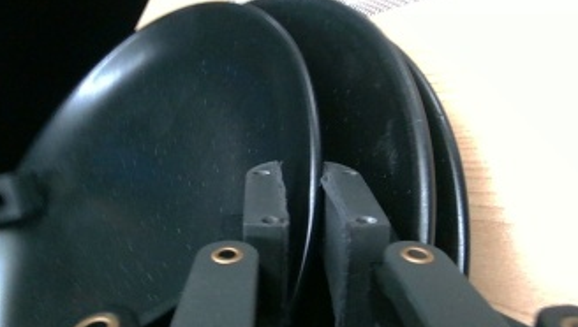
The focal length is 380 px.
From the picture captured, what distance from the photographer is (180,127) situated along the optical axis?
0.184 metres

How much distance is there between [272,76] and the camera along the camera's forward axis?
0.130 metres

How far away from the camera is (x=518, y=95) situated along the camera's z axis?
0.119 m

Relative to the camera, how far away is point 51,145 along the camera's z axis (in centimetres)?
23.2

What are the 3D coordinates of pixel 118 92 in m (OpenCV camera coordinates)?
(-0.100, -0.042, 0.219)

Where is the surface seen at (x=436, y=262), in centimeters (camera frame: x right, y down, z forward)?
(2.4, 1.7, 6.4)

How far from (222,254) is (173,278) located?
10.2 cm

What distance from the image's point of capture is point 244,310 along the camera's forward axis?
54 mm

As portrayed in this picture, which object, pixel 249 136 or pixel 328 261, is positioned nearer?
pixel 328 261

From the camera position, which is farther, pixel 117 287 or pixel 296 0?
pixel 117 287

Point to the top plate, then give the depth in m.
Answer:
(180, 138), 0.182 m

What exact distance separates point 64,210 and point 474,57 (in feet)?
0.726

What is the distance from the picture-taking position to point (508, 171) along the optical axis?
0.366ft

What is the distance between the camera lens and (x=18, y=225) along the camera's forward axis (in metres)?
0.217

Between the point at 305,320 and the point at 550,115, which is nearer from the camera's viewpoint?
the point at 305,320

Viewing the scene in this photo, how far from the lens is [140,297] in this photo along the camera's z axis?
0.545ft

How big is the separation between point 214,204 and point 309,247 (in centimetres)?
7.7

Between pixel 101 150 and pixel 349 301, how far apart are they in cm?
19.0
